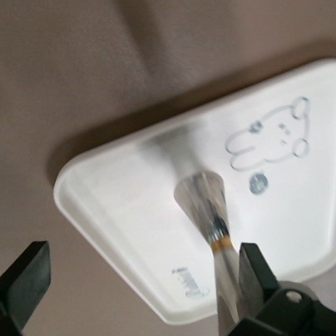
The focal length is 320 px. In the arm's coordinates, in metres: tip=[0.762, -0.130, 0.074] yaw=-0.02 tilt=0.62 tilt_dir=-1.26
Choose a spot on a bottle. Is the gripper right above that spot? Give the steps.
Bottle: pixel (208, 203)
Spot straight below the gripper: (124, 165)
Gap right in the image ~ 0.056 m
Gap up in the image ~ -0.030 m
Image right, in the arm's axes = (cos(yaw), sin(yaw)) = (cos(-0.02), sin(-0.02)) = (1.000, -0.020)
Image up, in the arm's axes = (-sin(yaw), cos(yaw)) = (0.020, 1.000)
Move = gap right * image right + gap up * image up = 0.056 * (1.000, -0.020) + (-0.030) * (0.020, 1.000) = (0.055, -0.031) m
Goal = tip + move = (0.762, -0.130) + (0.055, -0.031) = (0.817, -0.161) m
Length of the move = sqrt(0.055**2 + (-0.031)**2) = 0.063 m
Lined up (within 0.02 m)? 0.063 >= 0.02, so no
